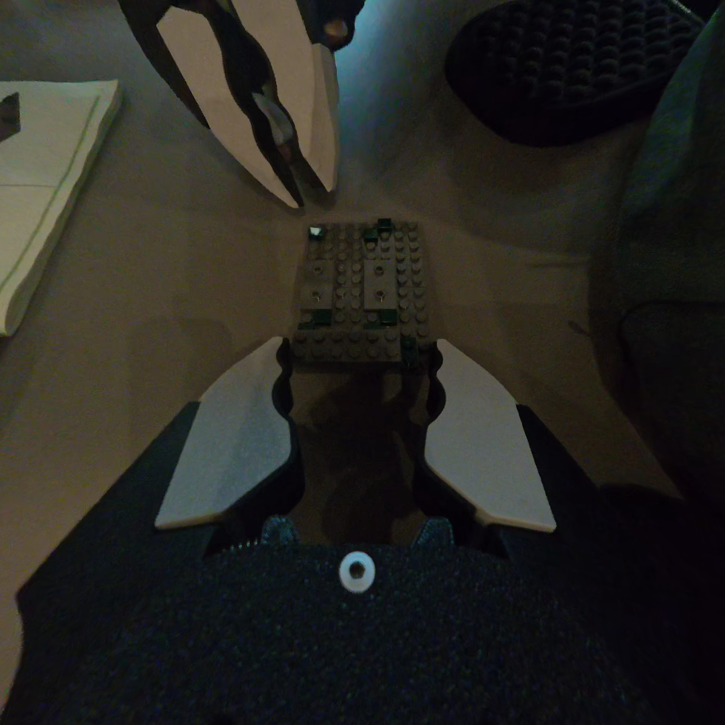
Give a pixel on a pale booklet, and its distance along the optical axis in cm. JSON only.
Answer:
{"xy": [39, 176], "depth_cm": 19.5}

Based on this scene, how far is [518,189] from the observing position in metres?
0.193

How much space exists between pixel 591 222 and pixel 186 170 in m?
0.259

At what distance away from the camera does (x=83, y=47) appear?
242mm

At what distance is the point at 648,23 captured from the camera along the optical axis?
0.215m

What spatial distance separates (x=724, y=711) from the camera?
0.319 feet

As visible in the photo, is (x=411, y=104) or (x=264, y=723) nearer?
(x=264, y=723)

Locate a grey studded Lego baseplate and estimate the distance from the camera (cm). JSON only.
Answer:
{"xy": [353, 282], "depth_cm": 15.7}

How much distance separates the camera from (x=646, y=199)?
0.157m

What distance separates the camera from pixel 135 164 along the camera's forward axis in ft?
0.664

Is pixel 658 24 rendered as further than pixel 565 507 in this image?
Yes

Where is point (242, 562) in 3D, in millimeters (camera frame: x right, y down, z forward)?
(-20, 33, 50)

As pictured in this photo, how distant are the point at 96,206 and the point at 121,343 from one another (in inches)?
3.96

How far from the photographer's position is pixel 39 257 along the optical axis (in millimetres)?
174

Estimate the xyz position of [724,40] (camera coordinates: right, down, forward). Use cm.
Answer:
(16.2, -14.5, 13.6)

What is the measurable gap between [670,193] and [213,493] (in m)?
0.222

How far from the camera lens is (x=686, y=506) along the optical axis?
12.7 centimetres

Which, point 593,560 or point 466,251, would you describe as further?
point 466,251

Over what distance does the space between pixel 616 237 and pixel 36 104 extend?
0.396 metres
